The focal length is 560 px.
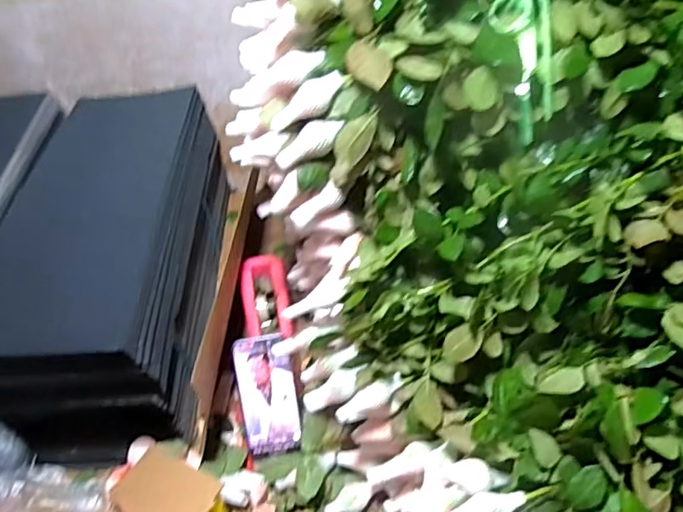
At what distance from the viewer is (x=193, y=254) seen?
852 mm

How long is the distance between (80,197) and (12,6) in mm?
326

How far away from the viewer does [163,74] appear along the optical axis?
0.962 metres

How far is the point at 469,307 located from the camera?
60.0cm

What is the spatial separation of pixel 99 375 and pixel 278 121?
44.8 cm

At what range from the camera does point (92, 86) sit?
963 mm

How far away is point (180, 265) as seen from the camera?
775 mm

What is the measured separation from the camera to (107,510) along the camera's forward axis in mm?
686

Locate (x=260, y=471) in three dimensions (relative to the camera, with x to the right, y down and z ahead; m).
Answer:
(-0.109, 0.287, 0.743)

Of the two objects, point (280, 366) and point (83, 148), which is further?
point (83, 148)

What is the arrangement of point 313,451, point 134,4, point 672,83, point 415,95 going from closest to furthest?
point 415,95
point 672,83
point 313,451
point 134,4

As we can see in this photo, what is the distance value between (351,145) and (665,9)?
405mm

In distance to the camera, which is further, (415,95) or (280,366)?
(280,366)

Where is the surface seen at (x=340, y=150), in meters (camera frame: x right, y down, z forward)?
(-0.001, -0.106, 0.557)

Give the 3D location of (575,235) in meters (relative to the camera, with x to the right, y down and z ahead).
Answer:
(0.253, -0.022, 0.609)

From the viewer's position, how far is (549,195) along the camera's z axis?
1.908 ft

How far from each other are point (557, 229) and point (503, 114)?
0.453 ft

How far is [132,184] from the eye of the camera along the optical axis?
89.1 centimetres

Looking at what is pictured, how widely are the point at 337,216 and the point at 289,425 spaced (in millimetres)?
298

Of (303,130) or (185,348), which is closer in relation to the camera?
(303,130)

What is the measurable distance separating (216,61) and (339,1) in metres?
0.435

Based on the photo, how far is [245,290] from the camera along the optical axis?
833 millimetres

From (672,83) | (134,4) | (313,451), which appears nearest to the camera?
(672,83)
